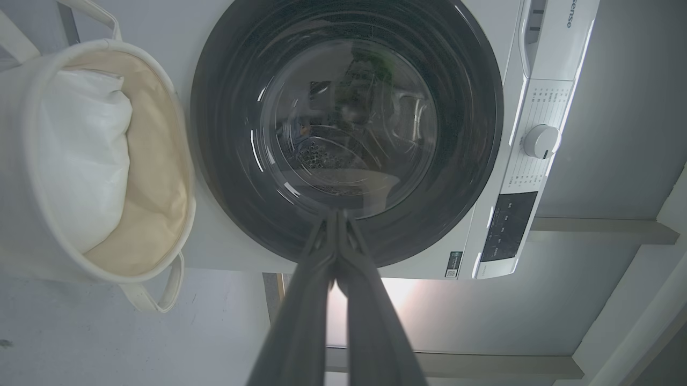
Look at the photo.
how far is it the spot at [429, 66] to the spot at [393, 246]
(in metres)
I get 0.293 metres.
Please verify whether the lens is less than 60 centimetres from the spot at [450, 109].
yep
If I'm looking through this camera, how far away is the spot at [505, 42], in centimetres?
Estimated at 36.7 centimetres.
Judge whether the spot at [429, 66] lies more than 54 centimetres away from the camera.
nope
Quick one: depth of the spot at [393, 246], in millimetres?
458 millimetres or so.
